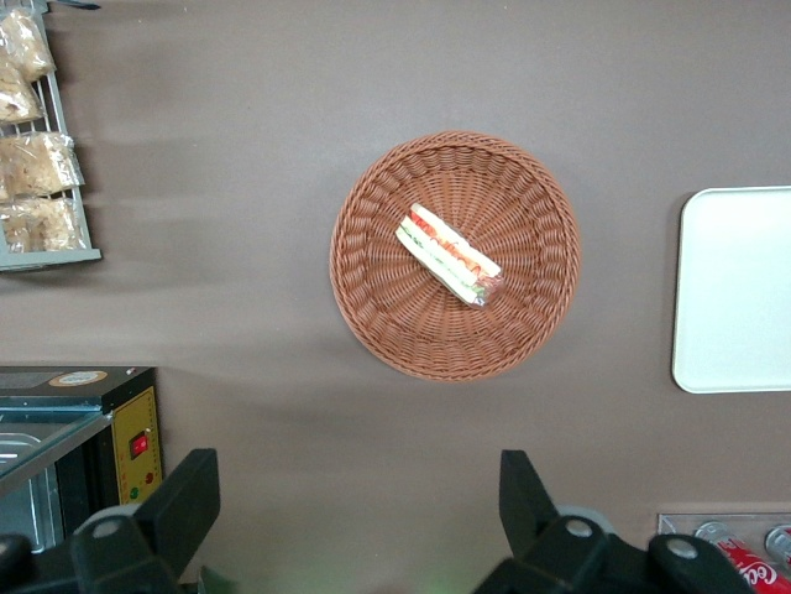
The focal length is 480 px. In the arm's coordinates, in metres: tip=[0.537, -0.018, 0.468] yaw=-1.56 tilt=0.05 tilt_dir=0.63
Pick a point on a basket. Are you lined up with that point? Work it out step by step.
Basket: at (371, 311)
Spot straight below the gripper: (397, 298)
Gap right in the image ≈ -0.032 m
Gap up in the image ≈ -0.015 m
Image right, in the arm's axes = (cos(yaw), sin(yaw)) = (cos(-1.56), sin(-1.56)) = (0.011, -1.000)
Image up, in the arm's axes = (-sin(yaw), cos(yaw)) = (1.000, 0.011)
Move = gap right × image right + gap up × image up = -0.032 × (0.011, -1.000) + (-0.015) × (1.000, 0.011) = (-0.015, 0.032) m
Goal = tip + move = (0.537, -0.018) + (-0.015, 0.032) = (0.522, 0.014) m
Length of the move = √((-0.015)² + 0.032²) = 0.035 m
Lined up (within 0.02 m)? 0.035 ≥ 0.02, so no
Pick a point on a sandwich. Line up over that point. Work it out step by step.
Sandwich: at (449, 256)
Spot straight below the gripper: (397, 298)
Gap right in the image ≈ 0.061 m
Gap up in the image ≈ 0.055 m
Image right, in the arm's axes = (cos(yaw), sin(yaw)) = (cos(-1.56), sin(-1.56)) = (0.011, -1.000)
Image up, in the arm's axes = (-sin(yaw), cos(yaw)) = (1.000, 0.011)
Move = gap right × image right + gap up × image up = 0.061 × (0.011, -1.000) + 0.055 × (1.000, 0.011) = (0.056, -0.060) m
Goal = tip + move = (0.537, -0.018) + (0.056, -0.060) = (0.593, -0.078) m
Length of the move = √(0.056² + (-0.060)²) = 0.082 m
Lined up before the move (within 0.02 m)? 0.082 ≥ 0.02, so no
